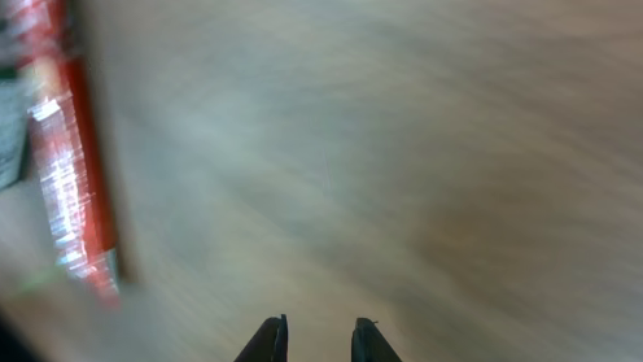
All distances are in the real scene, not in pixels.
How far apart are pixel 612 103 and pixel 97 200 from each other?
0.182m

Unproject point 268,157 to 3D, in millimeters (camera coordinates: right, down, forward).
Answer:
(-15, -7, 123)

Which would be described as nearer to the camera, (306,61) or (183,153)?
(306,61)

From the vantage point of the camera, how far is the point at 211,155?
136mm

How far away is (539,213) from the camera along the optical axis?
88mm

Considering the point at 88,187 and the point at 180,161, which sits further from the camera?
the point at 88,187

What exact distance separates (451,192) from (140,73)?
0.108 metres

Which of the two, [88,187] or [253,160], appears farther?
[88,187]

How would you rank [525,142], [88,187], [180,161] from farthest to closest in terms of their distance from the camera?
[88,187], [180,161], [525,142]

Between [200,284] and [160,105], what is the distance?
2.84 inches

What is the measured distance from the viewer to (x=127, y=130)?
0.156 metres

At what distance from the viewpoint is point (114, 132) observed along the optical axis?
6.36 inches

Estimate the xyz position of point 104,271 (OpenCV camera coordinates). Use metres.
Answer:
(-0.102, 0.043, 0.196)

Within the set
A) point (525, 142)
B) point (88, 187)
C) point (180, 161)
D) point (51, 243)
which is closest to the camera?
point (525, 142)

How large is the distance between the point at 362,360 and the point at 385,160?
0.153 ft

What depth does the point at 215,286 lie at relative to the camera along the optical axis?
162 mm

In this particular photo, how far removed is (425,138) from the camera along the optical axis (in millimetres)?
95

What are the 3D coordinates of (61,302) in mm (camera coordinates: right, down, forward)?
(-167, 78, 266)

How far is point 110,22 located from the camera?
5.49 inches

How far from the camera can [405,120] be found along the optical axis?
9.6 centimetres

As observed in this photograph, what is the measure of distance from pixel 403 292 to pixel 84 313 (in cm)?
21.9

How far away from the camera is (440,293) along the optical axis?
0.354 feet

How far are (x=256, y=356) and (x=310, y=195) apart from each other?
0.179 feet
